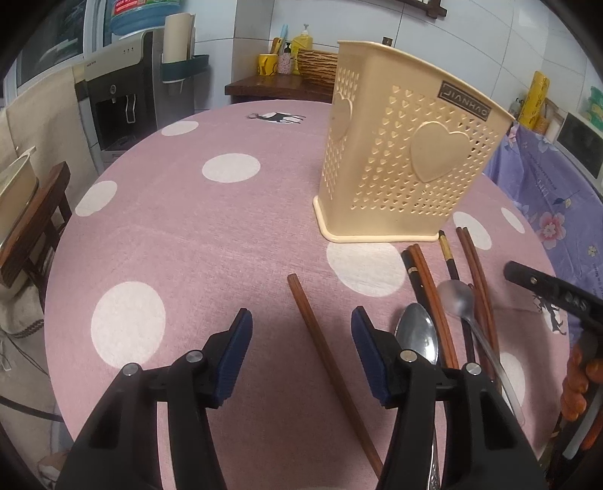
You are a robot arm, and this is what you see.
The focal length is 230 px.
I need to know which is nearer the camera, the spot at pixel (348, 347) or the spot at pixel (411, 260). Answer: the spot at pixel (348, 347)
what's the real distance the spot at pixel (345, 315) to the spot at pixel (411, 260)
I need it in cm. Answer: about 8 centimeters
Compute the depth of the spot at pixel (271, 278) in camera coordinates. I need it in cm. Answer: about 16 centimeters
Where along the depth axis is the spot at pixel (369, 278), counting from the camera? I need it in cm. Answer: about 18 centimeters
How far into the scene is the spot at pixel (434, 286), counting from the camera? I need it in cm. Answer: about 17 centimeters
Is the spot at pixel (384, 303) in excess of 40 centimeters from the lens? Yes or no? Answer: no
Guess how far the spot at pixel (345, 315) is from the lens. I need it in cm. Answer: about 15 centimeters
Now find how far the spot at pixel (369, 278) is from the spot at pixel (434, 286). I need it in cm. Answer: about 6 centimeters
